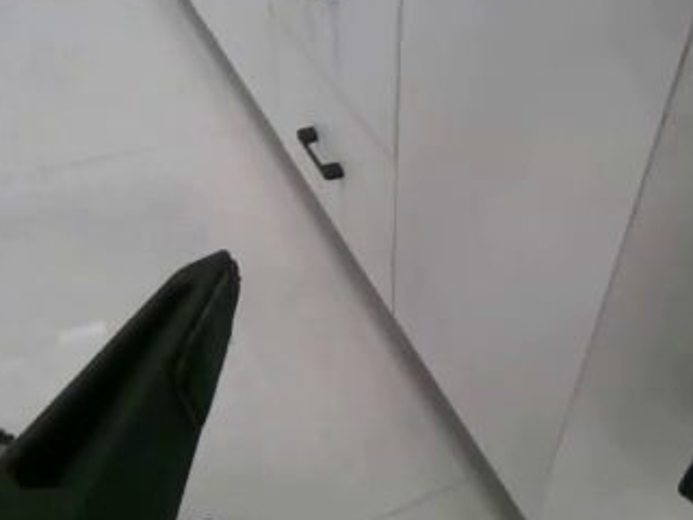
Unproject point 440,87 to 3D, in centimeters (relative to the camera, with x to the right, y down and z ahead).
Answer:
(6.9, -12.6, 51.8)

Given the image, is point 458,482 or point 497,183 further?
point 458,482

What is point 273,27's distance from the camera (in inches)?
36.32

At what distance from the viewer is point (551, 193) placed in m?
0.411

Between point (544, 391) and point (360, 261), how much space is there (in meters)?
0.394

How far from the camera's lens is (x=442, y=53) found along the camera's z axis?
50.0cm

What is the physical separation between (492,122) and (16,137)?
3.326 feet

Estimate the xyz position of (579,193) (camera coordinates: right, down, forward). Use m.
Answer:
(0.130, -0.037, 0.383)

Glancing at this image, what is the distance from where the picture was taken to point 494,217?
0.491 metres

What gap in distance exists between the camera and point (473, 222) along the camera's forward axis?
0.525m

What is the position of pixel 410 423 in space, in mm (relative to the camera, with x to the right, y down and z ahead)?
(72, 188, 797)

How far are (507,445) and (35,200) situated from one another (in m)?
0.849

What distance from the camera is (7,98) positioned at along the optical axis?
1.331 meters

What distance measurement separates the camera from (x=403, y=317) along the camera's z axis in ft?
2.472

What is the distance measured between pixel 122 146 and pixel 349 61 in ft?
2.051

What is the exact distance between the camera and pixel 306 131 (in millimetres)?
878

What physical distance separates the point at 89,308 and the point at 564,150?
2.474ft

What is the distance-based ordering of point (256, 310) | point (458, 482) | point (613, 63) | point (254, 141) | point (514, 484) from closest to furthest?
point (613, 63) → point (514, 484) → point (458, 482) → point (256, 310) → point (254, 141)

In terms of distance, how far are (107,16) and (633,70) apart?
4.553ft

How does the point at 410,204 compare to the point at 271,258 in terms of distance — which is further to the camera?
the point at 271,258

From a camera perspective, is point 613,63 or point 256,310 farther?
point 256,310

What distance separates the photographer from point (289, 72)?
905 mm

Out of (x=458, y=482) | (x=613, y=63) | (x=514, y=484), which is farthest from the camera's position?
(x=458, y=482)
